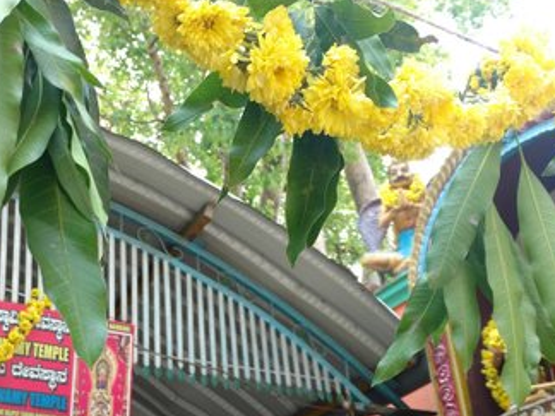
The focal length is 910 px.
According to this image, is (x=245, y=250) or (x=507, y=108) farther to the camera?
(x=245, y=250)

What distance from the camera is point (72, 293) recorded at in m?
1.49

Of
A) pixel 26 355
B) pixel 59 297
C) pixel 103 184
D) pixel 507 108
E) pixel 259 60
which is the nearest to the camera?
pixel 59 297

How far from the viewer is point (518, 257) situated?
106 inches

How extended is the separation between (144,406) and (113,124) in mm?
4896

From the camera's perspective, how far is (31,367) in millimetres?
5101

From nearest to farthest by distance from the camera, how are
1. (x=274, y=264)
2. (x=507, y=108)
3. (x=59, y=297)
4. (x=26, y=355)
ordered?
(x=59, y=297), (x=507, y=108), (x=26, y=355), (x=274, y=264)

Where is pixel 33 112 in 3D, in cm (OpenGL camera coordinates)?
(-44, 17, -160)

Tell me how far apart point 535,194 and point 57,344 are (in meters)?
3.30

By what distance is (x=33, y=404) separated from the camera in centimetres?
504

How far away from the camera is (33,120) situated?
1.58 m

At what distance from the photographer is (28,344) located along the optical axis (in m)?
5.09

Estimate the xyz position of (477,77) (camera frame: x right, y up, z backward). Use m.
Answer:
(0.61, 0.40, -2.92)

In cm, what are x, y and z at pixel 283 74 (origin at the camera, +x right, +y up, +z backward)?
(1, 32, -223)

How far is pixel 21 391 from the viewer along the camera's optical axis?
5032mm

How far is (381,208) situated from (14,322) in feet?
12.4

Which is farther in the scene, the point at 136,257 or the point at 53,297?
the point at 136,257

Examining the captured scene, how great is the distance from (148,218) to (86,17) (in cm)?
648

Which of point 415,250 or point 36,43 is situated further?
point 415,250

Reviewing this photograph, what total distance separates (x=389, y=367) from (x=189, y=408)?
15.5 feet

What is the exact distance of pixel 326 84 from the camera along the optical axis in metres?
2.26

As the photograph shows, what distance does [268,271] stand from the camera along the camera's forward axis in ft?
19.7

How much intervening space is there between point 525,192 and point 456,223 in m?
0.31
